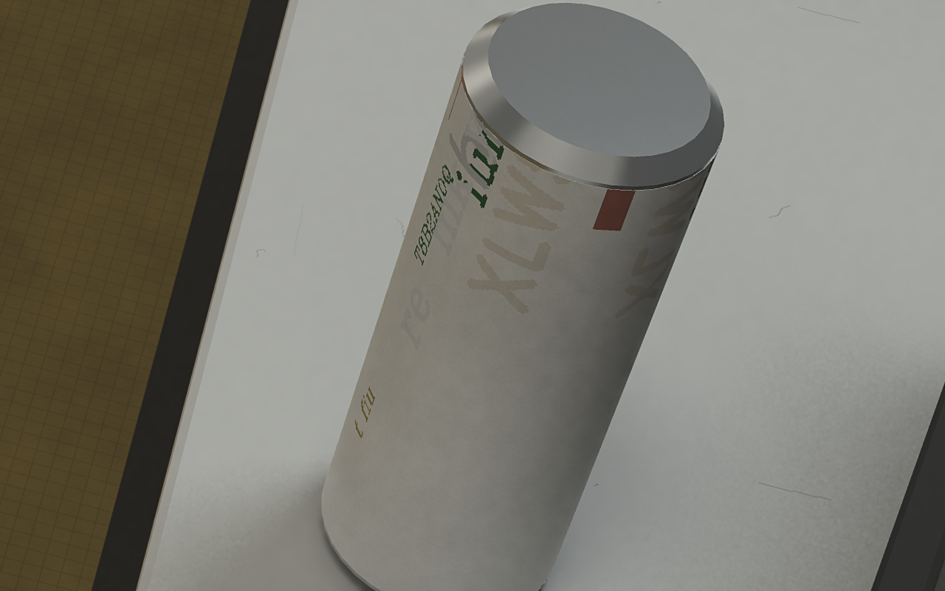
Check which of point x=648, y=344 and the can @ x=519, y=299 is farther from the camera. point x=648, y=344
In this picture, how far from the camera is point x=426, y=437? 0.739m
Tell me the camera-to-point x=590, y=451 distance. 0.751m
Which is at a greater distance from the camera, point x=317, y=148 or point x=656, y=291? point x=317, y=148
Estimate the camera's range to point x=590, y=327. 0.715m
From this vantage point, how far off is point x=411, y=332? 0.730m
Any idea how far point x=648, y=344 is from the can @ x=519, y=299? 0.150m
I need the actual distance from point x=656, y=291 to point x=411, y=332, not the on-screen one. 0.050m
